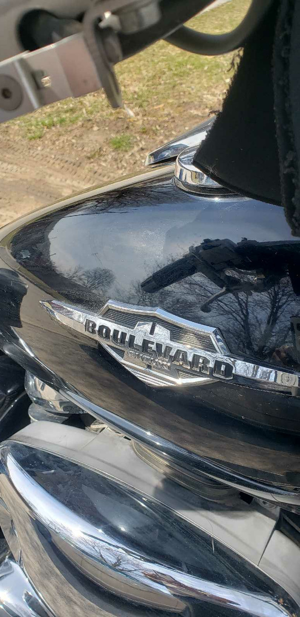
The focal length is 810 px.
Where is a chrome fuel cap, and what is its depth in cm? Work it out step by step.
Position in the image: (196, 176)
Edge pixels: (176, 159), (227, 196)
Span in pixels = √((227 - 176)² + (196 - 159)²) = 63 px
Real span ≈ 6.5 cm
Depth = focal length · real span / span in pixels = 810 · 6.5 / 63 = 83.6 cm
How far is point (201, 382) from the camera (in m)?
0.778
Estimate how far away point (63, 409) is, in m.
1.024
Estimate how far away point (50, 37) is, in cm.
59.8
